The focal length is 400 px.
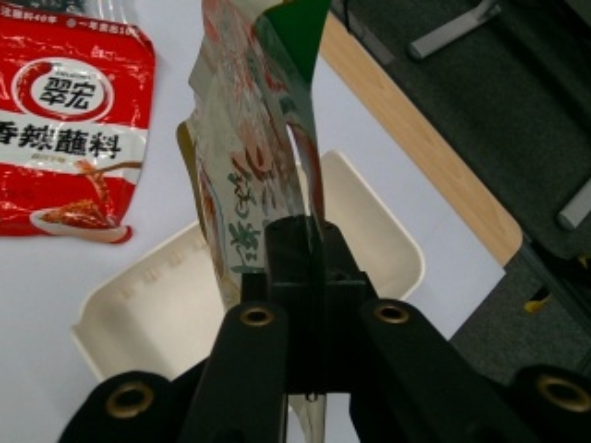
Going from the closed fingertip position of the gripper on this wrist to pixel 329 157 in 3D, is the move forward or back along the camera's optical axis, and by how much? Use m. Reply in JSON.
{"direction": "forward", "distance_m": 0.211}

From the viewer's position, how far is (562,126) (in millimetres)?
1576

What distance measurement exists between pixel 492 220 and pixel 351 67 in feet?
0.81

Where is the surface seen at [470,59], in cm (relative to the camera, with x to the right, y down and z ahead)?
(64.2, -59.9, 153.6)

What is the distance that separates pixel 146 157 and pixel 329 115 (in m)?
0.20

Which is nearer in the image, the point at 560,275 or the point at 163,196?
the point at 163,196

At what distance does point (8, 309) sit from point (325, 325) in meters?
0.32

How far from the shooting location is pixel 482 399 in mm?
53

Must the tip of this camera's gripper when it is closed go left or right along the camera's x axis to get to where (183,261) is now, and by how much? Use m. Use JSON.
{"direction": "left", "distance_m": 0.098}

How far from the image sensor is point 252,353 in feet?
0.20

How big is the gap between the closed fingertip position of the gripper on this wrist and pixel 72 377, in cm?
27.5

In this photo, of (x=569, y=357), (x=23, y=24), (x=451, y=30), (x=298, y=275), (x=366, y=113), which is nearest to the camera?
(x=298, y=275)

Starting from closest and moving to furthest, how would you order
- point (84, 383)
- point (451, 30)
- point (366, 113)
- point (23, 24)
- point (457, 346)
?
point (84, 383)
point (23, 24)
point (366, 113)
point (457, 346)
point (451, 30)

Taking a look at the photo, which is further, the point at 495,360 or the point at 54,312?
the point at 495,360

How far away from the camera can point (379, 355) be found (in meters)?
0.06

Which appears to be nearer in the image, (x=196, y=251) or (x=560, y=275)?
(x=196, y=251)

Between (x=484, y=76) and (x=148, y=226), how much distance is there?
154.1 cm

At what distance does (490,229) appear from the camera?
1.601 feet

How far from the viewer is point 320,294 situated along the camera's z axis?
3.10 inches

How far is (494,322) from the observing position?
1227mm

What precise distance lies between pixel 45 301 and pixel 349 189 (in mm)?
259

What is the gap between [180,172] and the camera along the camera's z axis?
372 mm

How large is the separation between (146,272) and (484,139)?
1405mm

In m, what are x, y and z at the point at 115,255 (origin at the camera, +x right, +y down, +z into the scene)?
(-0.154, 0.029, 0.332)

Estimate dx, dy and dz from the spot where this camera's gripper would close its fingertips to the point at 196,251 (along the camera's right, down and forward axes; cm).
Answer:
(-8.7, 2.0, 23.7)

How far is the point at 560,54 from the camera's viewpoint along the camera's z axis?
1703 mm

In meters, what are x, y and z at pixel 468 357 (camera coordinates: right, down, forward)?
(0.483, 0.383, 1.169)
